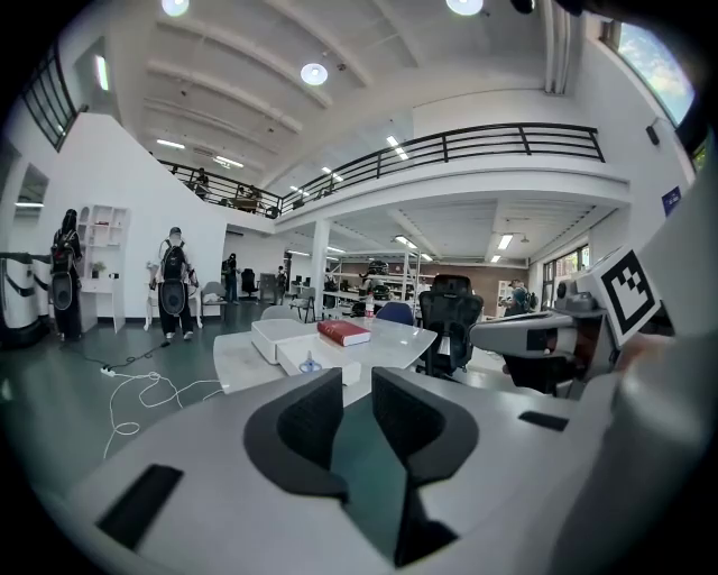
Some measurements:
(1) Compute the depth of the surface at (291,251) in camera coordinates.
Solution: about 568 centimeters
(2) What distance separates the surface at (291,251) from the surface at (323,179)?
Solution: about 275 centimeters
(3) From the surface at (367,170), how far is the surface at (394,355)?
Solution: about 367 centimeters
